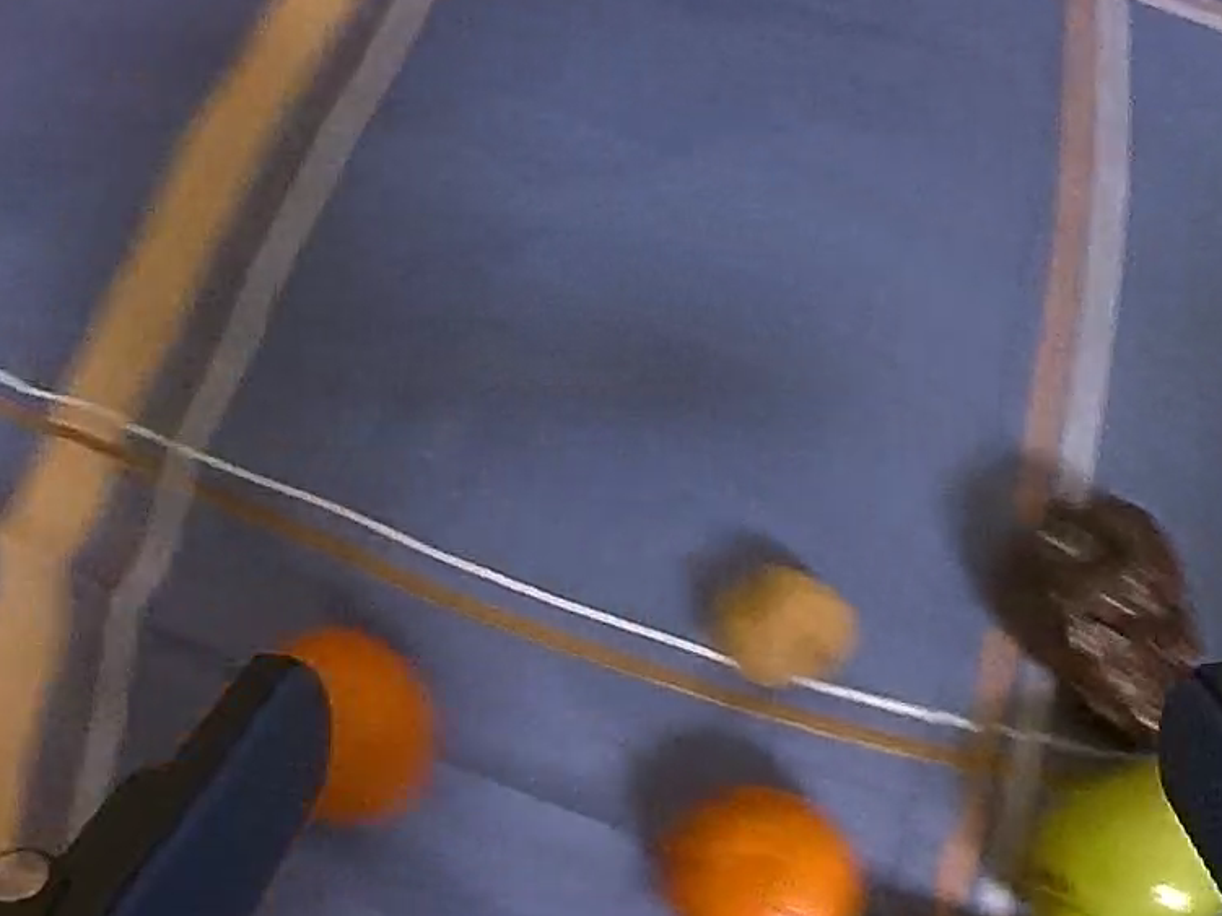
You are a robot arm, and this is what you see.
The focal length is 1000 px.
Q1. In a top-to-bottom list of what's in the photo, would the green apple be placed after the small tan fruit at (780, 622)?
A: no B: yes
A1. B: yes

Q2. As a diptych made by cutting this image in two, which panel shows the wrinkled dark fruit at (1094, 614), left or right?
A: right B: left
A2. A: right

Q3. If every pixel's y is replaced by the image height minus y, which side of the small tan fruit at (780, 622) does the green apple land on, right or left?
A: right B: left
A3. A: right

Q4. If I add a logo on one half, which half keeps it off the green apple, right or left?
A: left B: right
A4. A: left

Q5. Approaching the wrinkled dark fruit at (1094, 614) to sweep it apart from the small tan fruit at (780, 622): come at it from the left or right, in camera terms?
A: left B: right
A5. A: left

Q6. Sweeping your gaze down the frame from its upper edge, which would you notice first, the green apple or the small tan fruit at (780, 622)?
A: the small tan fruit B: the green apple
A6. A: the small tan fruit

